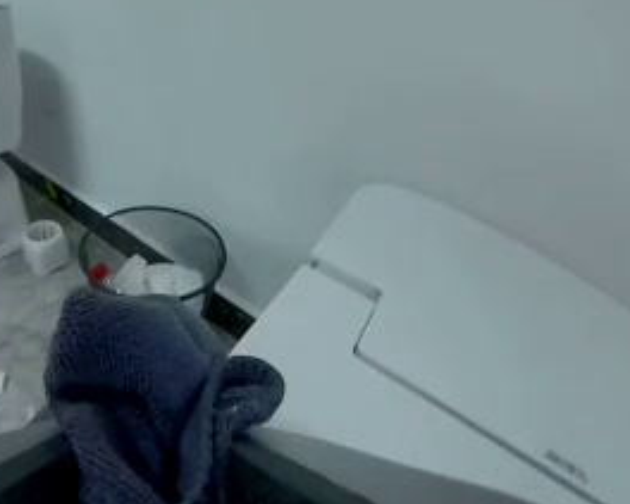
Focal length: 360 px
From the camera's point of view, which is nearer: the surface at (263, 290) or the surface at (120, 407)? -> The surface at (120, 407)
The cloth at (149, 426) nearer to the lens than the surface at (397, 404)? -> Yes
Tell me how far into the scene the surface at (468, 127) sits, measured from the camera. -> 40.9 centimetres
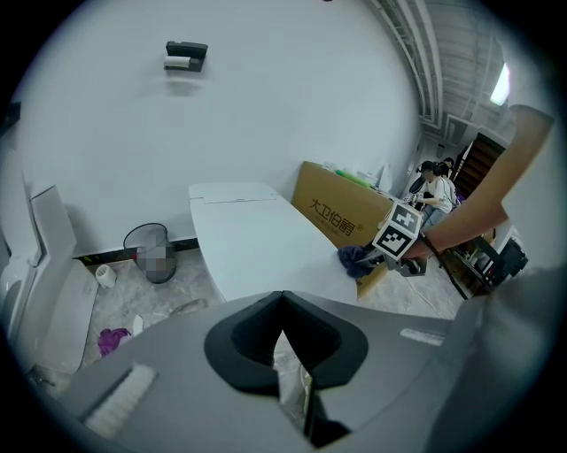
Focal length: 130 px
From the camera's point of view, which is nearer: the surface at (276, 224) or the cloth at (355, 257)? -> The cloth at (355, 257)
The lid at (258, 243) nearer to the lens than the surface at (339, 320)? -> No
Tell me how far into the scene the surface at (333, 128) sits, measured from the camera. -> 84.3 centimetres
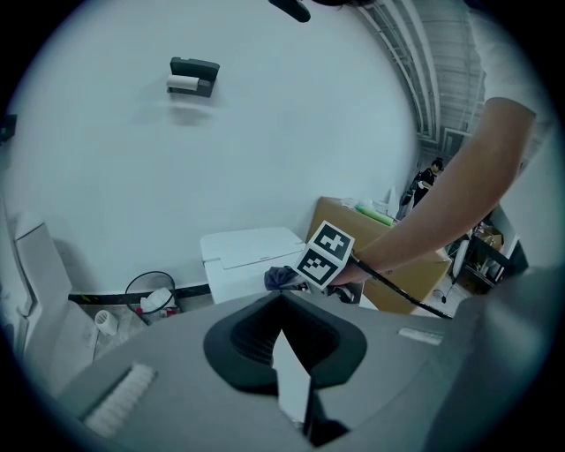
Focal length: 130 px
From the camera's point of view, which is nearer: the surface at (314, 191) or the toilet at (248, 256)? -> The toilet at (248, 256)
The surface at (357, 213) nearer to the lens than the cloth at (281, 278)? -> No
Tell me how far into the scene the surface at (299, 286) sits, measured from the camera. -> 25.6 centimetres
